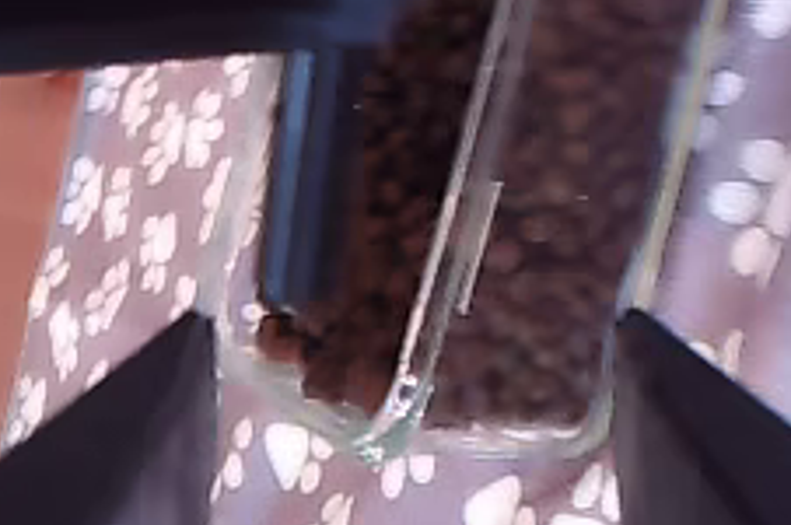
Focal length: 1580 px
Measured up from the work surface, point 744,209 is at 0.00 metres.
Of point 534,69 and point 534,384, point 534,69 is higher.
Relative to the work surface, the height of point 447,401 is 0.05 metres.
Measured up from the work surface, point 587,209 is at 0.03 metres.
